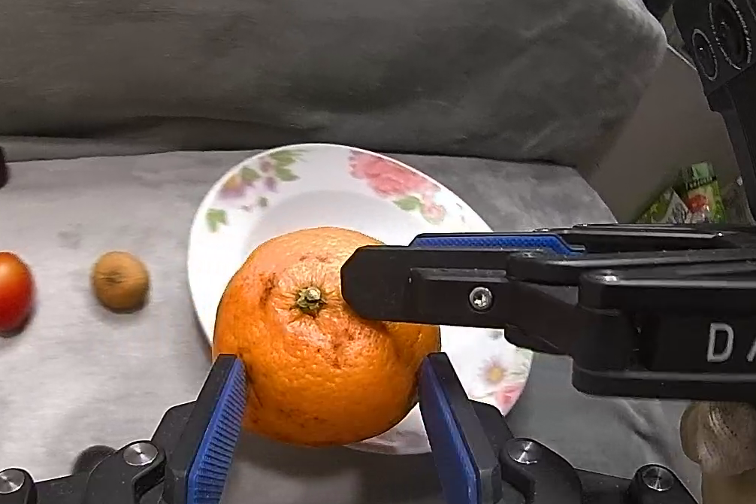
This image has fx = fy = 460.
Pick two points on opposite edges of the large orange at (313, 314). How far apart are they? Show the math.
Real span ≈ 6.5 cm
Opposite edges: (279, 237), (368, 437)
Span in the image = √((368 - 279)² + (437 - 237)²) = 219 px
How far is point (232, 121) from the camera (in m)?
0.275
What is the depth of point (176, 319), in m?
0.201
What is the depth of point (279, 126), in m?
0.292
